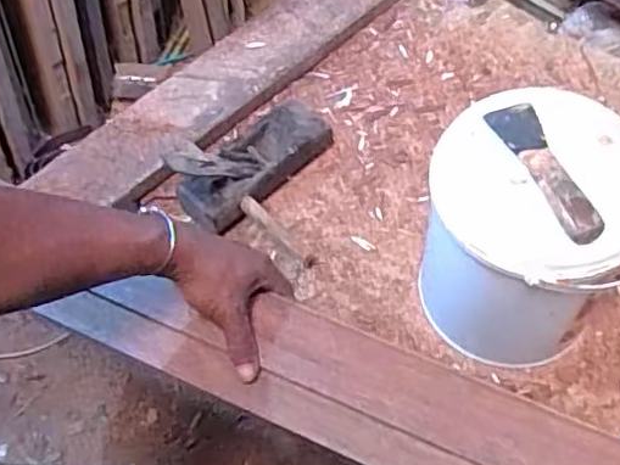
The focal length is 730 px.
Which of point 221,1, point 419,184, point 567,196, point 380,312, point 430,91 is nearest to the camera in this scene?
point 567,196

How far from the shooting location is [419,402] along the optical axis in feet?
2.06

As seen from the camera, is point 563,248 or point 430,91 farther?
point 430,91

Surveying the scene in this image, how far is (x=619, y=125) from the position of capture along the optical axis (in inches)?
24.05

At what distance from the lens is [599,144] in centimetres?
60.3

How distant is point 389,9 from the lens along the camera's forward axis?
1.02m

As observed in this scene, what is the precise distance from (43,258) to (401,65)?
609 mm

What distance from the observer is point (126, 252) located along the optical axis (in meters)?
0.55

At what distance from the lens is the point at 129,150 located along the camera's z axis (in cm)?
86.8

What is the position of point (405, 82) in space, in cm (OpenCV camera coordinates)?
(12.5, -19.8, 95.0)

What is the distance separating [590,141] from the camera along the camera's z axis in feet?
1.99

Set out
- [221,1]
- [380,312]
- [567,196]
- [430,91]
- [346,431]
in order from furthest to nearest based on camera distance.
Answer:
[221,1] > [430,91] > [380,312] > [346,431] > [567,196]

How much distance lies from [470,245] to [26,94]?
1.46m

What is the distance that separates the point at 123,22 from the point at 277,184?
126.1 centimetres

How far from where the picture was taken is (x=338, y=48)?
979 mm

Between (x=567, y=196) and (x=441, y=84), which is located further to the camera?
(x=441, y=84)

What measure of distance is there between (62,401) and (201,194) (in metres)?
0.92

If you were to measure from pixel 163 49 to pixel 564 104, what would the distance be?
5.308 feet

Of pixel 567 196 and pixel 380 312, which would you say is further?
pixel 380 312

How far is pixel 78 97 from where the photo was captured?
1764mm

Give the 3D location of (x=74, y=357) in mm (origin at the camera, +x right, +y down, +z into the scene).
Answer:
(-504, 267, 1573)

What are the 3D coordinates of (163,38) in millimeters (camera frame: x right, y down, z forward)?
(-415, -551, 2044)

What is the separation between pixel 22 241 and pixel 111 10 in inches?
61.00
